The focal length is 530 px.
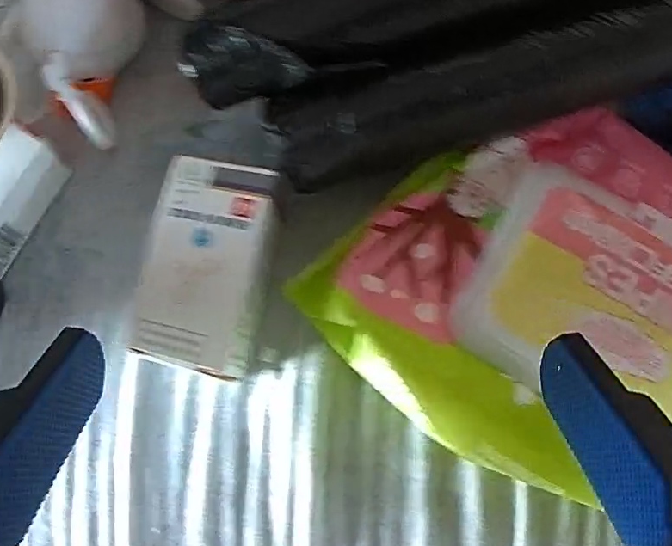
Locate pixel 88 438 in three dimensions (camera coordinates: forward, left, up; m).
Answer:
(0.158, 0.081, -0.058)

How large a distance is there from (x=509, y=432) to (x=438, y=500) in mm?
40

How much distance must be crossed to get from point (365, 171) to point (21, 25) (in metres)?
0.135

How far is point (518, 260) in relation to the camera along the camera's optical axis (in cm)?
13.7

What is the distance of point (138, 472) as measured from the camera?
0.155 meters

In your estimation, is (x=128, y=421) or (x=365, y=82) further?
(x=128, y=421)

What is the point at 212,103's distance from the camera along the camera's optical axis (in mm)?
150

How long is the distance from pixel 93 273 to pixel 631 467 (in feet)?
0.550

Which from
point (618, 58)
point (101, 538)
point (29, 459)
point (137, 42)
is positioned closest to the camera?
point (29, 459)

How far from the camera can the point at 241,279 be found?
142 millimetres

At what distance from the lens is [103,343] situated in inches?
6.53

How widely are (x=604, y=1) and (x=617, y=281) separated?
0.078 metres

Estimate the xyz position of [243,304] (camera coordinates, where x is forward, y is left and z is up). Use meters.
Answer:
(0.141, 0.025, -0.009)

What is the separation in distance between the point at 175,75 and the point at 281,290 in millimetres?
96

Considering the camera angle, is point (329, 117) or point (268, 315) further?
point (268, 315)

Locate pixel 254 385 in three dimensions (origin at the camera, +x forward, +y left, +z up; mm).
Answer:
(162, 25, -36)

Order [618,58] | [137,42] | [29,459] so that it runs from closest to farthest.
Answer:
1. [29,459]
2. [618,58]
3. [137,42]

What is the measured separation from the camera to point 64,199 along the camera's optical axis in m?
0.179

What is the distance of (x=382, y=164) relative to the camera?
0.149m

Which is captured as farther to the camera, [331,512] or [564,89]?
[331,512]

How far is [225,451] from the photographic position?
0.157 m

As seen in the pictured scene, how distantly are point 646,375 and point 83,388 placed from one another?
0.138m

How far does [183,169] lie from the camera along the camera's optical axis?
15.0 cm
